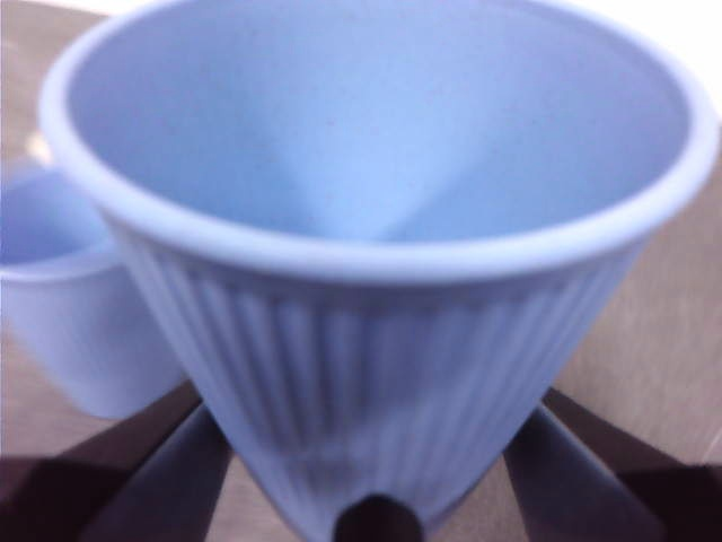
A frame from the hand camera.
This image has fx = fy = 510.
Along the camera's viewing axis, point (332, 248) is 4cm out.
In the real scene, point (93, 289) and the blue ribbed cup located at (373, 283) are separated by 17cm, point to point.
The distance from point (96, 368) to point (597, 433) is 20cm.
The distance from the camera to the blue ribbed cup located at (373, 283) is 4cm.
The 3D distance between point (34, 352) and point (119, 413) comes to 5cm.
